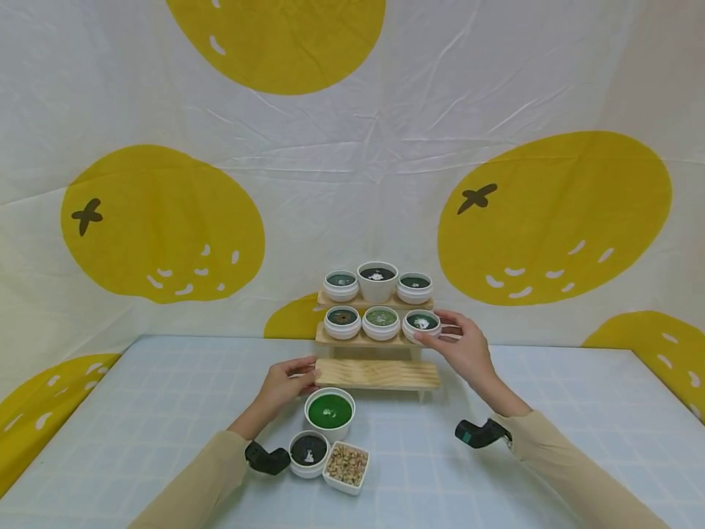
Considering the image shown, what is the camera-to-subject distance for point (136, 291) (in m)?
0.619

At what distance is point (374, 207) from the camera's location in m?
0.546

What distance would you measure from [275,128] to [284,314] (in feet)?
1.256

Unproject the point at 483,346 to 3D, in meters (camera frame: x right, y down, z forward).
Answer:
(0.184, 0.130, 0.498)

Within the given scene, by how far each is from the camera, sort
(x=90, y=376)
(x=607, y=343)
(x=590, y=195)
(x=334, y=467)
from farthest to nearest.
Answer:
(x=607, y=343)
(x=90, y=376)
(x=590, y=195)
(x=334, y=467)

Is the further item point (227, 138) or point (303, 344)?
point (303, 344)

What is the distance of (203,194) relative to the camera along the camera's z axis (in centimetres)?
51.7

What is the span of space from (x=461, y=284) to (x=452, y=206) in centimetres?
16.5

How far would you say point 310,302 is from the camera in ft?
2.168

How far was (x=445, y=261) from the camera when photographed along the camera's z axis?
0.598 m

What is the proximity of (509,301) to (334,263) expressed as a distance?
32.8cm

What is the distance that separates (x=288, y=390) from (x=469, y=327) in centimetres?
28.2

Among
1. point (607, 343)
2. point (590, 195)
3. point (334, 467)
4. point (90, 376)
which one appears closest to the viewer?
point (334, 467)

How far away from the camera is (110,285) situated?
0.591m

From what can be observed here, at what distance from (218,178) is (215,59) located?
0.170 meters

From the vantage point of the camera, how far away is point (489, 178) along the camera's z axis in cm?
51.1

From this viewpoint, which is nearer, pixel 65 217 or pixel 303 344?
pixel 65 217

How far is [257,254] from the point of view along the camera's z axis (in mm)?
595

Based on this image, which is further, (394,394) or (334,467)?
(394,394)

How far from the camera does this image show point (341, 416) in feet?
1.651

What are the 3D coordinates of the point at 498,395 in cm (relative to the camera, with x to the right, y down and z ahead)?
(18.6, 18.7, 45.2)

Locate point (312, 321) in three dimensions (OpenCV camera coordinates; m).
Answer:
(-0.082, 0.130, 0.688)

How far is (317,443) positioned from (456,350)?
24.6cm
